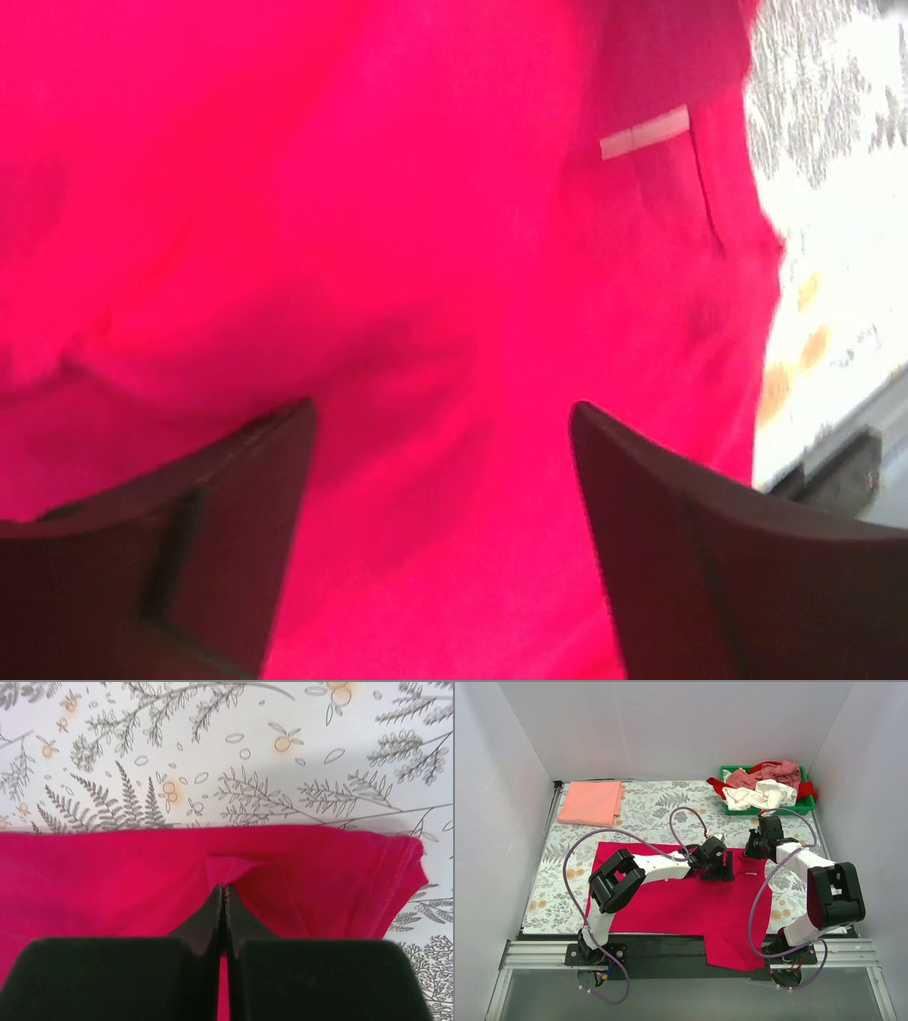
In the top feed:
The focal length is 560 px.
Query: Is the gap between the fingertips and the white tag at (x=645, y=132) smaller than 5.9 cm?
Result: nope
